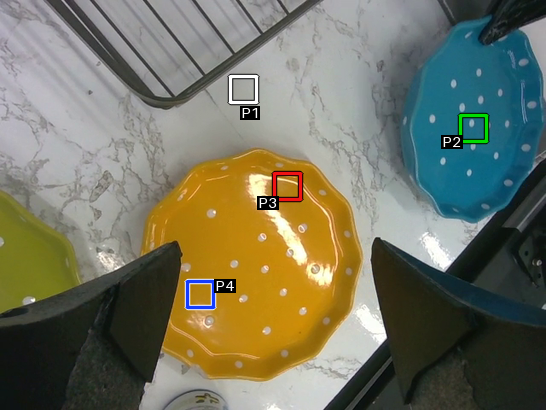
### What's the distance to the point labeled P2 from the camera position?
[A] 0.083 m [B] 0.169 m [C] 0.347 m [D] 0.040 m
C

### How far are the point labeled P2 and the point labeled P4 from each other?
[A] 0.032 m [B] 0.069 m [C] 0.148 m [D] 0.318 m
D

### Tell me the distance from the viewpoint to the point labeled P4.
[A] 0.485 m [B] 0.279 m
B

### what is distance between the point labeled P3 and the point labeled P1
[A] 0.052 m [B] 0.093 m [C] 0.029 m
B

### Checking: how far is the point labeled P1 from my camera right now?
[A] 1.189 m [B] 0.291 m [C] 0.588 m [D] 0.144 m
B

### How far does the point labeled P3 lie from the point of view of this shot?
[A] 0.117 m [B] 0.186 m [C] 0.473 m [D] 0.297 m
D

